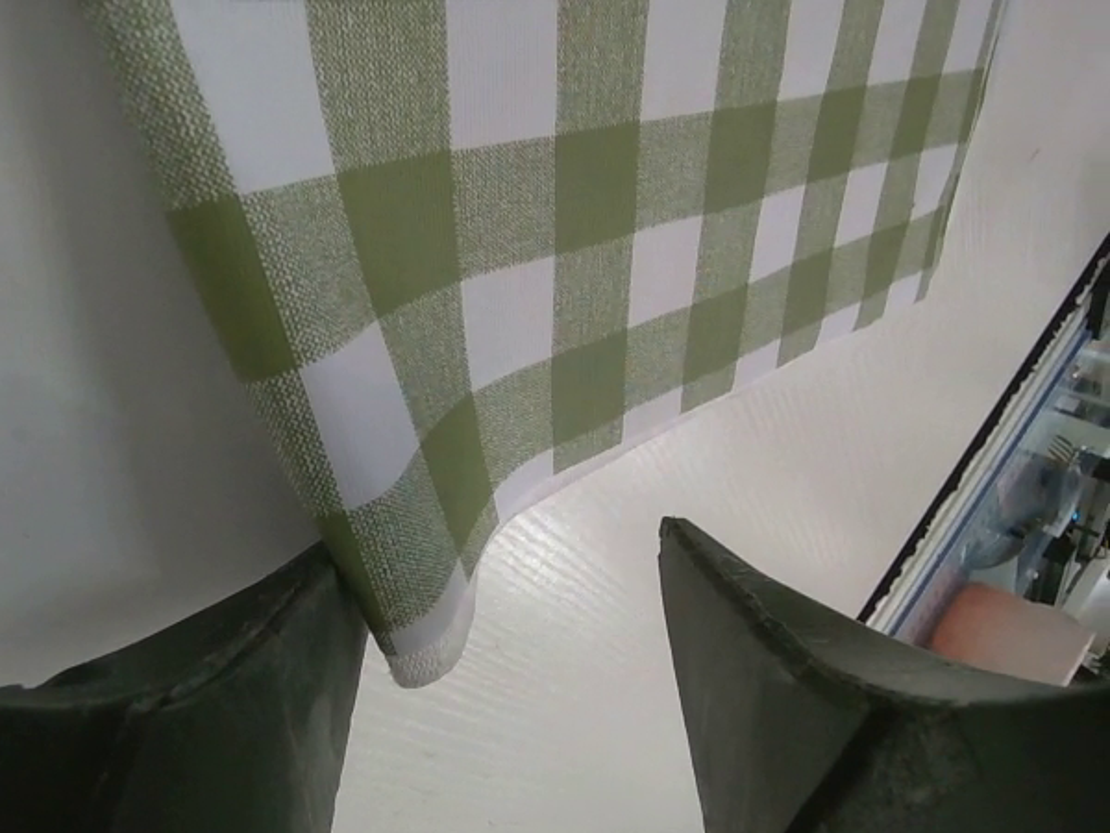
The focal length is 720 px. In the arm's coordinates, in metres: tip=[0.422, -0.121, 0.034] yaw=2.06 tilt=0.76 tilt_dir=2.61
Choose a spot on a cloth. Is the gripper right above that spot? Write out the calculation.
Cloth: pixel (491, 236)
Spot straight below the gripper: (475, 508)
Error right in the picture: about 0.009 m
Error up in the picture: about 0.057 m
Picture right, in the arm's axes = (cos(yaw), sin(yaw)) = (cos(2.06), sin(2.06)) = (-0.470, 0.883)
Picture up, in the arm's axes = (-sin(yaw), cos(yaw)) = (-0.883, -0.470)
Move = error right * picture right + error up * picture up = 0.009 * (-0.470, 0.883) + 0.057 * (-0.883, -0.470) = (-0.055, -0.019) m
New position = tip + move = (0.422, -0.121) + (-0.055, -0.019) = (0.367, -0.140) m
Length of the move = sqrt((-0.055)^2 + (-0.019)^2) = 0.058 m
Lined up (within 0.02 m)? 0.058 >= 0.02, so no
